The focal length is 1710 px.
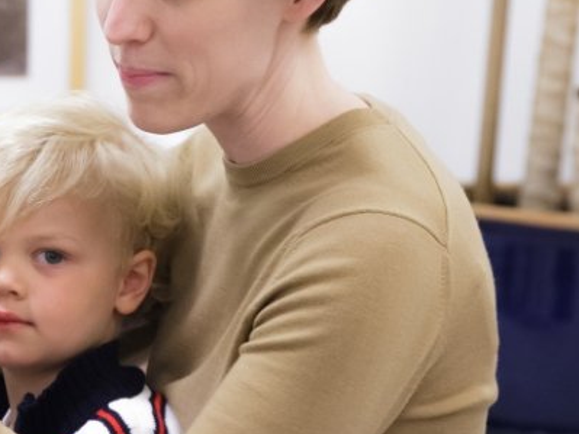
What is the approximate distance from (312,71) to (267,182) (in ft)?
0.36

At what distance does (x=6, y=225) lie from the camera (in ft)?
5.13

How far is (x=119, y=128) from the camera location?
1657 millimetres

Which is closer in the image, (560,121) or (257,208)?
(257,208)

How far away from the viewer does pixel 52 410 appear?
157cm

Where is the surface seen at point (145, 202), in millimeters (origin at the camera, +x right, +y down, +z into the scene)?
(-137, -14, 1636)

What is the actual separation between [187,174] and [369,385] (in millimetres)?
479

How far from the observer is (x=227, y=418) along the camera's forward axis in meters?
1.30

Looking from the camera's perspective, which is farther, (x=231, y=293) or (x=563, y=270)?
(x=563, y=270)

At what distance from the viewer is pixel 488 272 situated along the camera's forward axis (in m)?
1.42

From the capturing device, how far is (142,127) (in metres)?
1.46

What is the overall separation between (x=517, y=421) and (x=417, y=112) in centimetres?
78

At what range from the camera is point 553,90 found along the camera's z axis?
144 inches

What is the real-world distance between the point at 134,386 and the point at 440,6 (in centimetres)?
244

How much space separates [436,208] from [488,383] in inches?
6.7

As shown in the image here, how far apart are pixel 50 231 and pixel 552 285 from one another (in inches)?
80.4

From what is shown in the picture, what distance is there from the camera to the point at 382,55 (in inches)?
153

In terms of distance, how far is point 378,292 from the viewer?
1.31 m

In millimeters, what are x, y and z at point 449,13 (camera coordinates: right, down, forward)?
(358, -457, 3904)

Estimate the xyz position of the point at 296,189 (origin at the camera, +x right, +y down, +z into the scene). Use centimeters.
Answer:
(1, -2, 146)

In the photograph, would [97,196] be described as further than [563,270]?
No
